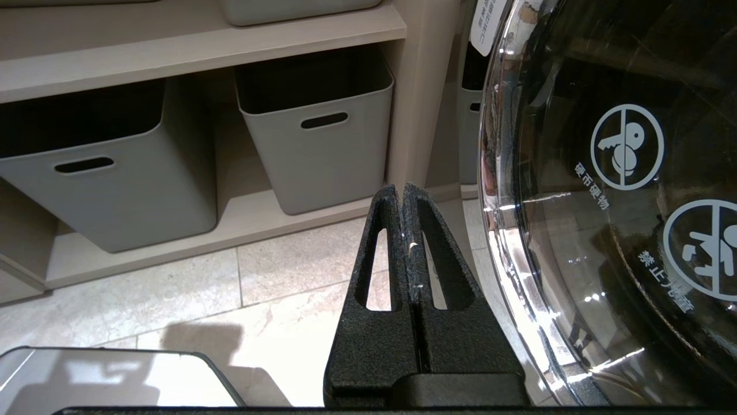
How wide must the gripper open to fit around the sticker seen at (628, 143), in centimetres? 4.3 centimetres
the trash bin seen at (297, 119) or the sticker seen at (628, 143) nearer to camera the sticker
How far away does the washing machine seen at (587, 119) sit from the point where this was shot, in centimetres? 24.7 centimetres
